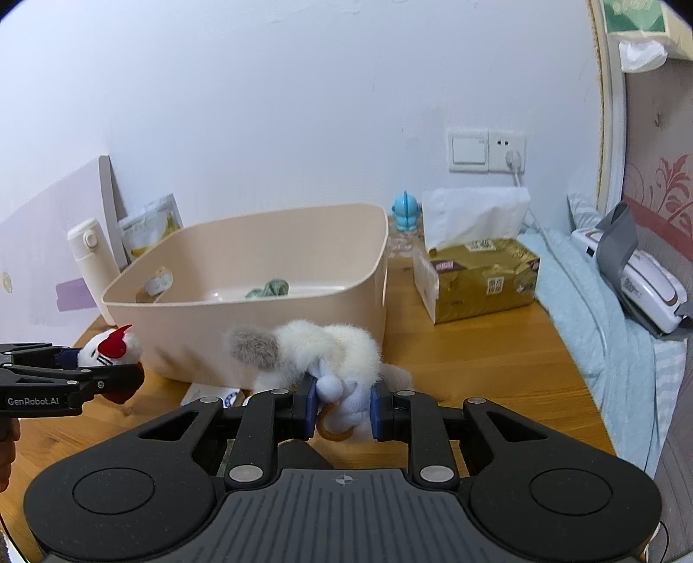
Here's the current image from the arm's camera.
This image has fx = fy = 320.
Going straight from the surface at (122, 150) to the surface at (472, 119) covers 31.3 in.
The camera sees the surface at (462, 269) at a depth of 12.4 in.
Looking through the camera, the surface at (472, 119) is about 20.7 in away.
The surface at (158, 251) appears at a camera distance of 14.9 in.
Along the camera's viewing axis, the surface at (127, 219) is 17.7 in out.
